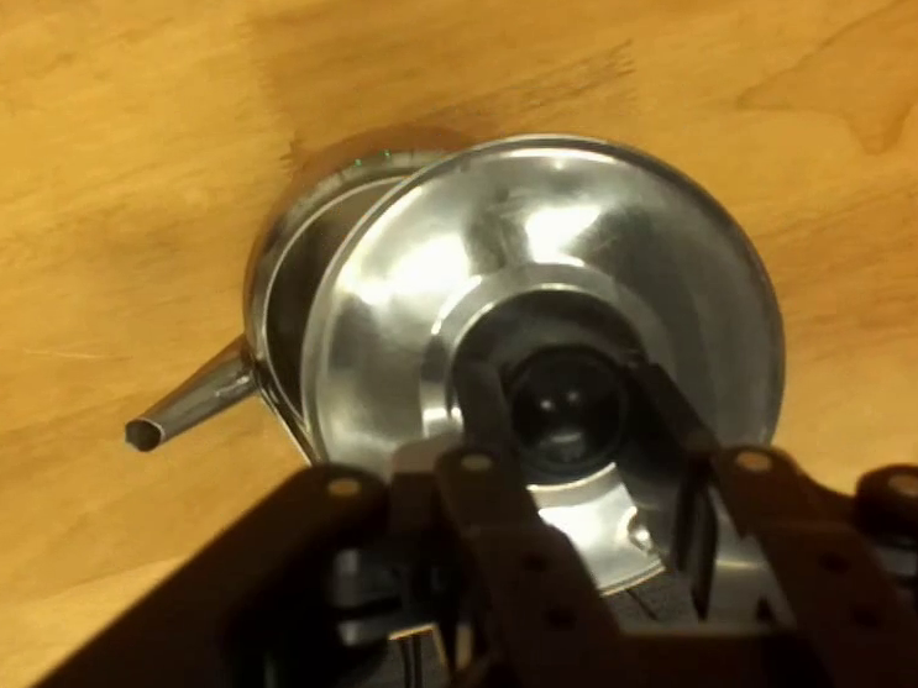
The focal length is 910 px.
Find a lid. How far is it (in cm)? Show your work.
Pixel: (552, 216)
Endpoints: (309, 317), (767, 278)
Span in pixels = √((767 - 309)² + (317 - 278)²) = 460 px
True span ≈ 9.0 cm
Distance from the camera = focal length · true span / span in pixels = 910 · 9.0 / 460 = 17.8 cm
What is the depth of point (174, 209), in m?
0.34
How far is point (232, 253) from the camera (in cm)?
35.0
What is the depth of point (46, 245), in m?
0.35
